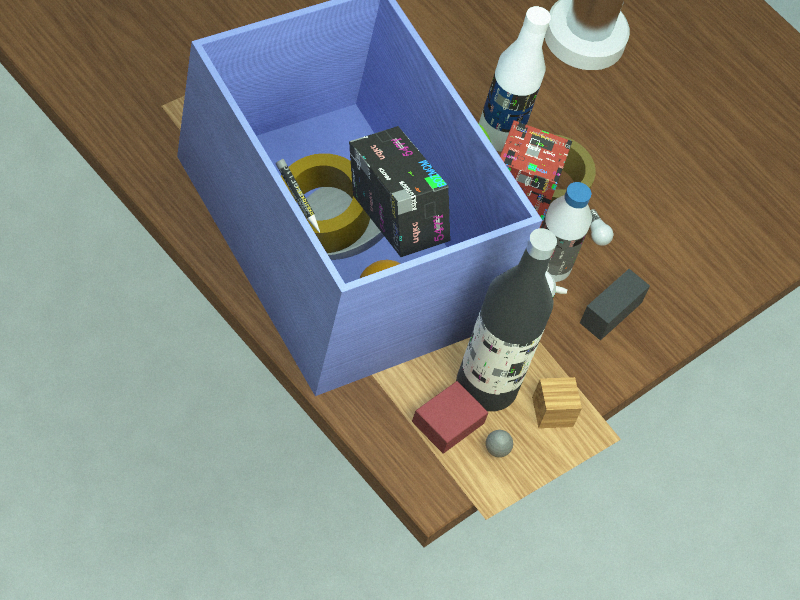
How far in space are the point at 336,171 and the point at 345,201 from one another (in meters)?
0.08

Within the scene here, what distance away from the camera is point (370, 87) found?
2.59 m

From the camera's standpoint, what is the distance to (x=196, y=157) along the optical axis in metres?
2.49

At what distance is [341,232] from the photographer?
7.818 feet

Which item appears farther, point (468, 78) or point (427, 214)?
point (468, 78)

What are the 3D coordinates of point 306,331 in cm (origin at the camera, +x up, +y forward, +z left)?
(-3.6, 234.7, 10.8)

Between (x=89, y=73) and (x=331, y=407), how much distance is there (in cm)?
56.6

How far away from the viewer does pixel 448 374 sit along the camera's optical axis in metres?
2.44

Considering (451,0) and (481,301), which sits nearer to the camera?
(481,301)

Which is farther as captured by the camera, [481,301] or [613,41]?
[613,41]

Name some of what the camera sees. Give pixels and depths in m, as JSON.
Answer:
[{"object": "bottle", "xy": [568, 228], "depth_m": 2.453}, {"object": "marker", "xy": [297, 192], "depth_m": 2.363}]

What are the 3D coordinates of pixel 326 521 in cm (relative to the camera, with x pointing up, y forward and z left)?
(-35.5, 326.2, 11.8)

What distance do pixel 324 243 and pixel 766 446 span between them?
4.401 feet

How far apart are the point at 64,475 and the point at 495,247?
1171 millimetres

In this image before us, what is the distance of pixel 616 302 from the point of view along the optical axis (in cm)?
249.3

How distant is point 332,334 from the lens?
7.490ft

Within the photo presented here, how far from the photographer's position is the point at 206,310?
344.7 cm

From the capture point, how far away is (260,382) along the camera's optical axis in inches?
133.31
